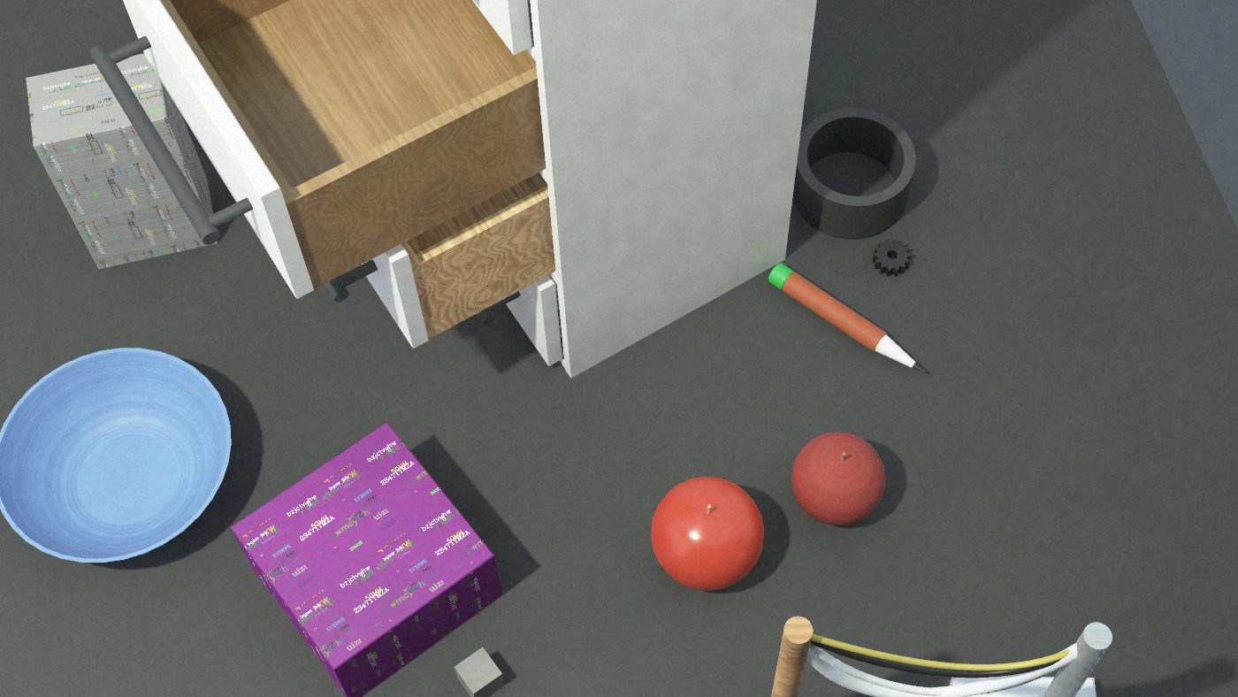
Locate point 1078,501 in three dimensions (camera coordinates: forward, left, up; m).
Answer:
(1.270, -0.336, -0.111)

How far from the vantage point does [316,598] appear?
116.5 cm

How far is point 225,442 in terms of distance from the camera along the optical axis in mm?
1255

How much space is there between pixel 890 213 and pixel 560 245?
0.327m

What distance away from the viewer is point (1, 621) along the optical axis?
4.070 ft

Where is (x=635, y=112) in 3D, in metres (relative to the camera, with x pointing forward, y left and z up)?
(1.089, -0.010, 0.147)

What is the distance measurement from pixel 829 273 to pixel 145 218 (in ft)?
1.747

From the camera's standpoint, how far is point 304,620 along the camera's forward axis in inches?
45.58

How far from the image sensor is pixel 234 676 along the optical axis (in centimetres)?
121.7

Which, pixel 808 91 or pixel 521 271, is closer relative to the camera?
pixel 521 271

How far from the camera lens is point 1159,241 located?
1.378 m

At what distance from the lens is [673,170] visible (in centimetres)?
117.0

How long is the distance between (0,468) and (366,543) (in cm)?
28.4

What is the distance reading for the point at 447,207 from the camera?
108.2 cm

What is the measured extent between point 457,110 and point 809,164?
18.29 inches

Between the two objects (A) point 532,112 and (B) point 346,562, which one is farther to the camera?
(B) point 346,562

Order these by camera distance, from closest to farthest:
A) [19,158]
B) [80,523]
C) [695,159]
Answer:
[695,159]
[80,523]
[19,158]
